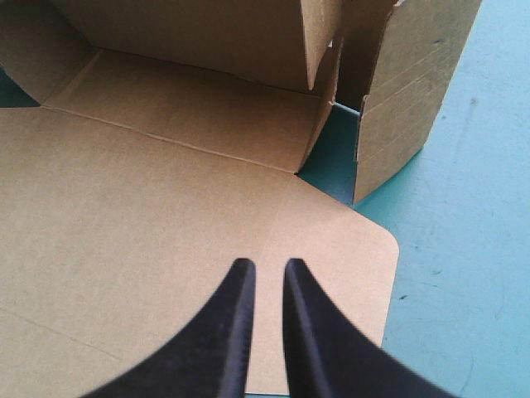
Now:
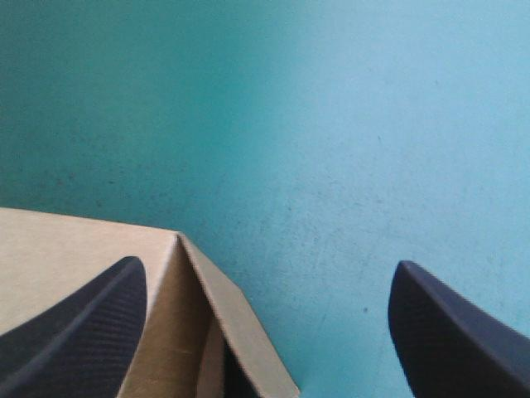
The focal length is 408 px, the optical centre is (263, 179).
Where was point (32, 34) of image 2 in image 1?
out of view
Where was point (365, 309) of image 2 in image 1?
[442, 113]
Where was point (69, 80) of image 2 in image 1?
out of view
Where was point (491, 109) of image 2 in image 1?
out of view
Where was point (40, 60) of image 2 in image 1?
out of view
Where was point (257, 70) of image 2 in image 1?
out of view
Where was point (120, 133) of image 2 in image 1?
out of view
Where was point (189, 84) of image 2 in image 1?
out of view
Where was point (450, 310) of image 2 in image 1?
on the gripper
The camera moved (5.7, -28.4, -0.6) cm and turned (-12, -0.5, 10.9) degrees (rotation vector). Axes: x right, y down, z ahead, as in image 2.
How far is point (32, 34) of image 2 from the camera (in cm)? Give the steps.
In image 1: out of view, so can't triangulate
Estimated depth ~ 54.3 cm
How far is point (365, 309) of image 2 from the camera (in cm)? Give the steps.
In image 1: (442, 113)
Lens distortion: small
Without the rotation = (442, 113) rotated by (12, 0.5, -10.9) degrees = (433, -16)
Parallax in y = -16 - 309 = -325 px
Pixels from centre = -16 - 179 = -195 px
Depth = (focal length * move down - pixels from centre * move ahead) / parallax = (408 * (-28.4) - (-195) * (-0.6)) / (-325) = (-11587.2 - 117) / (-325) = -11704.2 / (-325) = 36.0 cm
